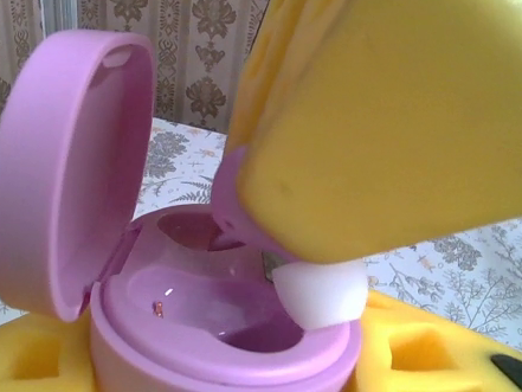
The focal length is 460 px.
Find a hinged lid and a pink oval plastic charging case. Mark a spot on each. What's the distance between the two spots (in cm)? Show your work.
Hinged lid: pixel (56, 209), depth ≈ 4.7 cm
Pink oval plastic charging case: pixel (194, 339), depth ≈ 5.4 cm
Gap across the image ≈ 2.2 cm
Depth gap = 5.4 - 4.7 = 0.7 cm
Distance = √(gap across the image² + depth gap²) = √(2.2² + 0.7²) = 2.3 cm
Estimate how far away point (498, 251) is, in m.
0.52
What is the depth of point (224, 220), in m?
0.06
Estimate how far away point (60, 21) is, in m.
0.75
